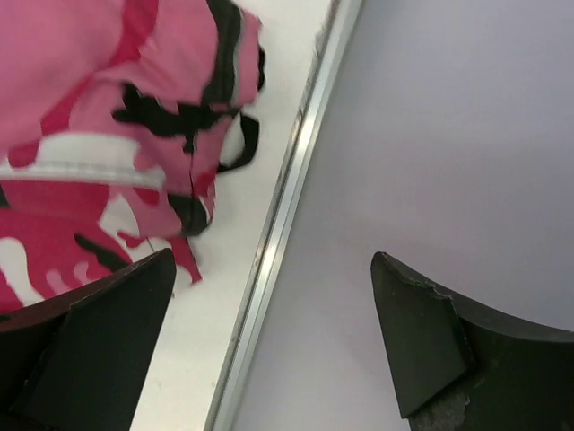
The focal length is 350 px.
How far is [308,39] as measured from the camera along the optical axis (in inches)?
10.03

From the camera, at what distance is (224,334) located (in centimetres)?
30.8

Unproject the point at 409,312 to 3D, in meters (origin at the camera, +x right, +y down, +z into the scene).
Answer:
(0.036, 0.028, 0.104)

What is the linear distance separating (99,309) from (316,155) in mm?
231

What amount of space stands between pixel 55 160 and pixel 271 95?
14.6 cm

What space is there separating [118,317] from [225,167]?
0.579ft

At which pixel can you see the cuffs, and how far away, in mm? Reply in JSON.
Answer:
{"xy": [193, 180], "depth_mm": 240}

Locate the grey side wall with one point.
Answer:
[448, 135]

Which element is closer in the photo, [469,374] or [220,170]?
[469,374]

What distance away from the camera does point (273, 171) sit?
27.9cm

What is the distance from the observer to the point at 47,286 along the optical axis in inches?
9.78

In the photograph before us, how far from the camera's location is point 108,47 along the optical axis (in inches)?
8.56

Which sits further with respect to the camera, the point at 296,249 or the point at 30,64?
the point at 296,249

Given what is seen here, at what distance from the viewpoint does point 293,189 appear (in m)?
0.30

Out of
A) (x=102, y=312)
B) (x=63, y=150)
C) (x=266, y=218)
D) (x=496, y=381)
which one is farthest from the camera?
(x=266, y=218)

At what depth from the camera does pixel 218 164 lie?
258mm

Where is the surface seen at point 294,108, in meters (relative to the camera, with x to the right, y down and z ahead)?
(0.005, -0.084, 0.267)

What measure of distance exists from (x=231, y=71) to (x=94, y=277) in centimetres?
17.7

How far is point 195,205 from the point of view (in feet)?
0.78
